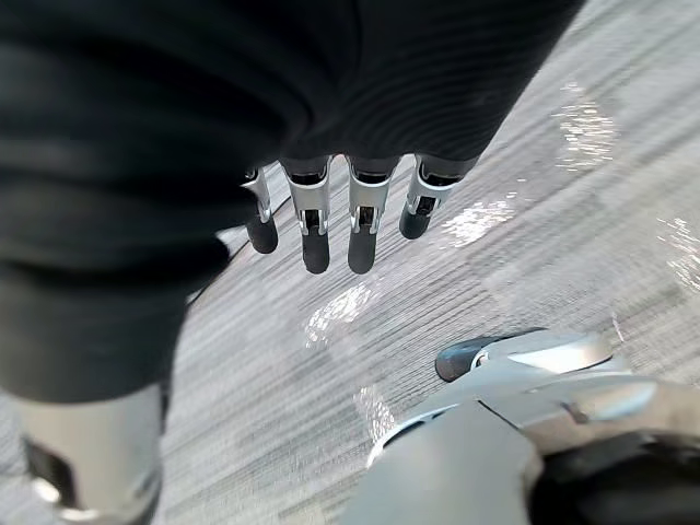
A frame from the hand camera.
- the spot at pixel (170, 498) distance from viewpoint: 0.76 metres.
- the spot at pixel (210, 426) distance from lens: 0.73 metres.
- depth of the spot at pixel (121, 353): 0.05 metres.
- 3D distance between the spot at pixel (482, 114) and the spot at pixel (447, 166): 0.04 metres.
